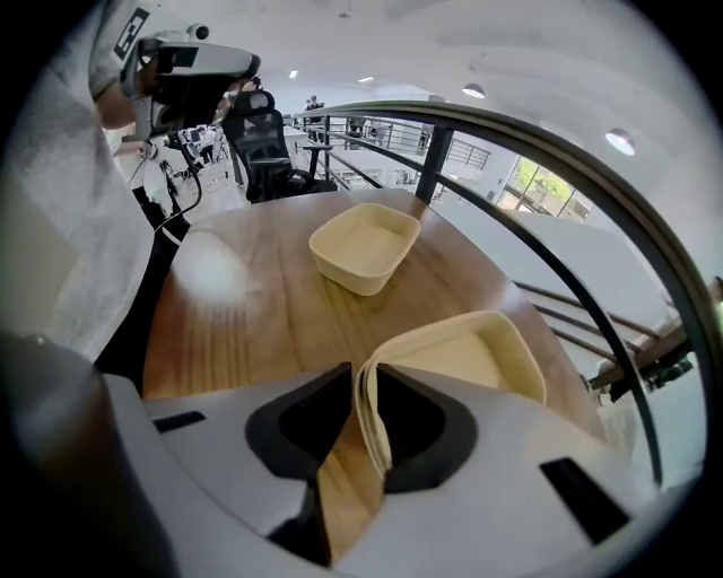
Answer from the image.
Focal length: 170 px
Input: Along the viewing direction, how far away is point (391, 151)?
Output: Depth: 656mm.
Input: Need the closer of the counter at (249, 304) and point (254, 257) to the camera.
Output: The counter at (249, 304).
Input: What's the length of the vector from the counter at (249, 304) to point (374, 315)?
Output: About 151mm.
